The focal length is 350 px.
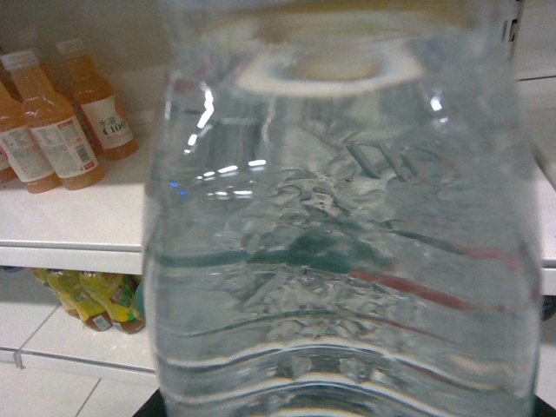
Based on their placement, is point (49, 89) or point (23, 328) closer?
point (49, 89)

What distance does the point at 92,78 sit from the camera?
1.864 ft

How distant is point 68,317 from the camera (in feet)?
2.491

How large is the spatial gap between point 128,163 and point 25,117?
0.153m

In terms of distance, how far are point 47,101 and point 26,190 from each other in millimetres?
183

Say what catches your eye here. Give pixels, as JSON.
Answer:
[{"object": "clear ribbed water bottle", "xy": [347, 243]}]

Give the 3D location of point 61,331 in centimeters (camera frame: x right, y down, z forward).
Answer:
(-47.3, 23.9, 73.0)

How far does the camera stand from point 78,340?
70.0 centimetres

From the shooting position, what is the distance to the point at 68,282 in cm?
62.0

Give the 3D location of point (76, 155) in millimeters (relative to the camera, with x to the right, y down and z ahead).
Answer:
(-316, -96, 523)

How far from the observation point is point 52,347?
699mm

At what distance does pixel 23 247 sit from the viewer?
44.4 cm

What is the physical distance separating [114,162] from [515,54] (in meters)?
0.653

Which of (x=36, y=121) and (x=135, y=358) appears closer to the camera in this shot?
(x=36, y=121)

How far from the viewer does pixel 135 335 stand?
2.234 feet

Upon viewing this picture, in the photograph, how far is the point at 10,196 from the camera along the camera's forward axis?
1.877 feet

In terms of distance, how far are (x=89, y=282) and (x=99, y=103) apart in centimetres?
30.3

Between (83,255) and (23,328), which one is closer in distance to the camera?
(83,255)
